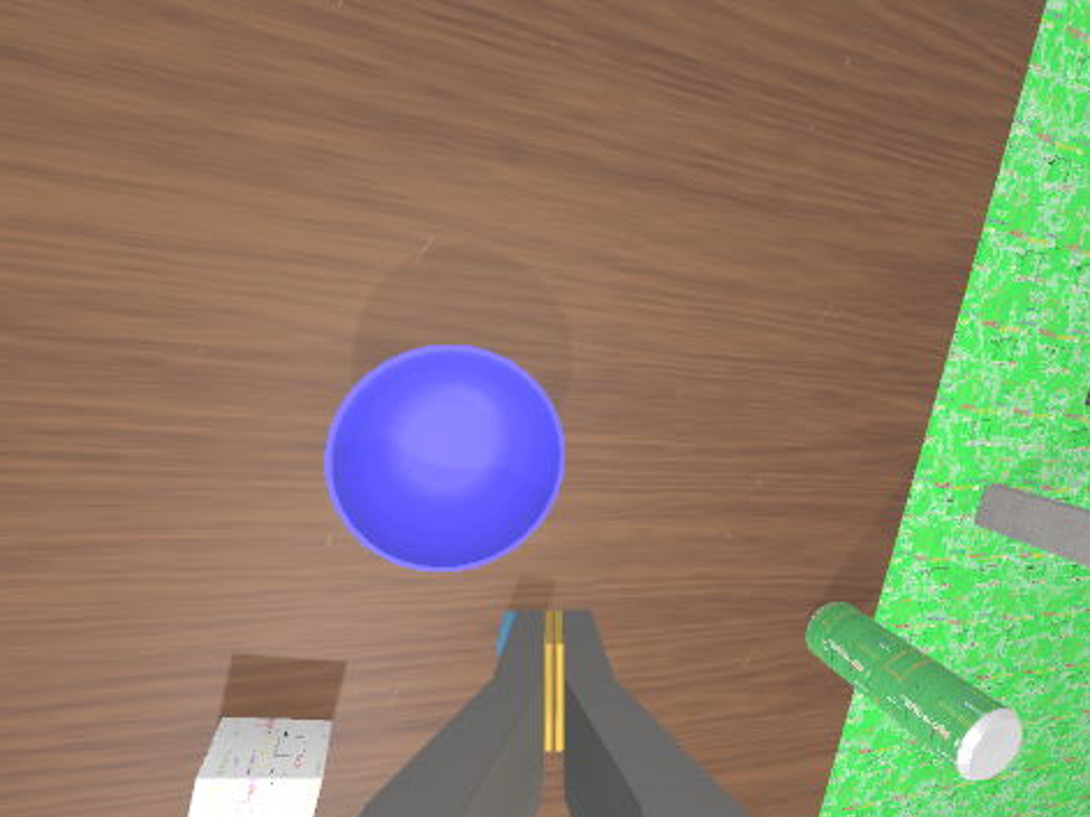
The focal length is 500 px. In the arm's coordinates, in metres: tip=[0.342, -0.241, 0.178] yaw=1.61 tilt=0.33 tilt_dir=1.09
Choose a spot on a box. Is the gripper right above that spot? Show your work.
Box: pixel (255, 799)
Going straight down, the gripper lands at: (455, 435)
Offset right in the picture ≈ -0.126 m
Offset up in the picture ≈ -0.192 m
Picture right, in the arm's axes = (cos(yaw), sin(yaw)) = (cos(1.61), sin(1.61)) = (-0.039, 0.999)
Picture up, in the arm's axes = (-sin(yaw), cos(yaw)) = (-0.999, -0.039)
Move = offset right * picture right + offset up * picture up = -0.126 * (-0.039, 0.999) + (-0.192) * (-0.999, -0.039) = (0.197, -0.118) m
New position = tip + move = (0.342, -0.241) + (0.197, -0.118) = (0.539, -0.359) m
Distance to move = sqrt(0.197^2 + (-0.118)^2) = 0.230 m
Lined up (within 0.02 m)? 0.230 >= 0.02, so no
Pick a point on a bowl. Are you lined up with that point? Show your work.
Bowl: pixel (445, 459)
Going straight down, the gripper lands at: (455, 435)
Offset right in the picture ≈ -0.007 m
Offset up in the picture ≈ -0.015 m
Picture right, in the arm's axes = (cos(yaw), sin(yaw)) = (cos(1.61), sin(1.61)) = (-0.039, 0.999)
Picture up, in the arm's axes = (-sin(yaw), cos(yaw)) = (-0.999, -0.039)
Move = offset right * picture right + offset up * picture up = -0.007 * (-0.039, 0.999) + (-0.015) * (-0.999, -0.039) = (0.015, -0.006) m
New position = tip + move = (0.342, -0.241) + (0.015, -0.006) = (0.357, -0.247) m
Distance to move = sqrt(0.015^2 + (-0.006)^2) = 0.016 m
Lined up (within 0.02 m)? 0.016 < 0.02, so yes
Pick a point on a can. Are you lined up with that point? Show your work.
Can: pixel (917, 690)
Going straight down, the gripper lands at: (455, 435)
Offset right in the picture ≈ 0.296 m
Offset up in the picture ≈ -0.182 m
Picture right, in the arm's axes = (cos(yaw), sin(yaw)) = (cos(1.61), sin(1.61)) = (-0.039, 0.999)
Picture up, in the arm's axes = (-sin(yaw), cos(yaw)) = (-0.999, -0.039)
Move = offset right * picture right + offset up * picture up = 0.296 * (-0.039, 0.999) + (-0.182) * (-0.999, -0.039) = (0.170, 0.303) m
New position = tip + move = (0.342, -0.241) + (0.170, 0.303) = (0.512, 0.062) m
Distance to move = sqrt(0.170^2 + 0.303^2) = 0.347 m
Lined up (within 0.02 m)? 0.347 >= 0.02, so no
